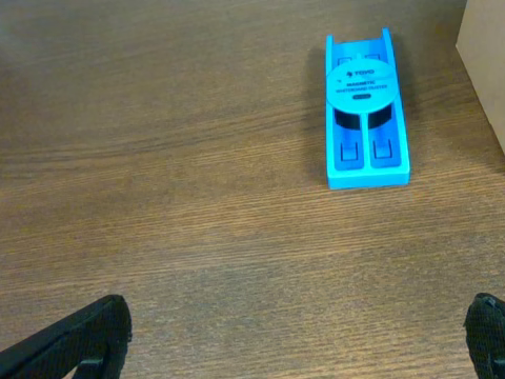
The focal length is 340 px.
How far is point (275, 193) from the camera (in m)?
0.240
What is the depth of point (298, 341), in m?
0.189
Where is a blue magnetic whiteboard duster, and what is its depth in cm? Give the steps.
Position in the image: (367, 142)
Endpoints: (326, 112), (402, 106)
Span in the image = sqrt((402 - 326)^2 + (112 - 106)^2) = 76 px
True span ≈ 5.1 cm
Depth = focal length * true span / span in the image = 340 * 5.1 / 76 = 22.8 cm
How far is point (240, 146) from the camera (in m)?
0.267
